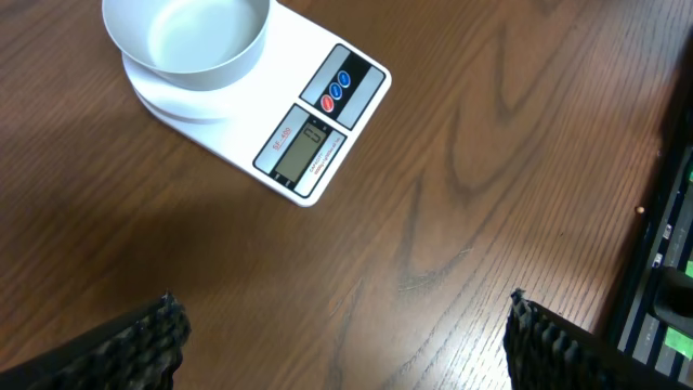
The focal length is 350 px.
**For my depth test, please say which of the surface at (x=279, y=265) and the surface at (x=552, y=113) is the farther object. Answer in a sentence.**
Of the surface at (x=279, y=265) and the surface at (x=552, y=113), the one with the larger depth is the surface at (x=552, y=113).

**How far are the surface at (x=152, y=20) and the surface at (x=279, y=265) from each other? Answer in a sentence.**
The direct distance between the surface at (x=152, y=20) and the surface at (x=279, y=265) works out to 229 millimetres.

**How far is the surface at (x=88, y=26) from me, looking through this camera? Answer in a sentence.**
The distance between the lens and the surface at (x=88, y=26) is 335 millimetres.

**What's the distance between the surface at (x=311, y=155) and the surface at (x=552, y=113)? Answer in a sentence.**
The segment joining the surface at (x=311, y=155) and the surface at (x=552, y=113) has a length of 245 millimetres.

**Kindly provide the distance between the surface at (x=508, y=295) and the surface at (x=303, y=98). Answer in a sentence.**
From the surface at (x=508, y=295) to the surface at (x=303, y=98) it is 248 millimetres.

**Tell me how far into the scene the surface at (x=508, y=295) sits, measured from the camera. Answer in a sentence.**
The camera depth at the surface at (x=508, y=295) is 304 millimetres.

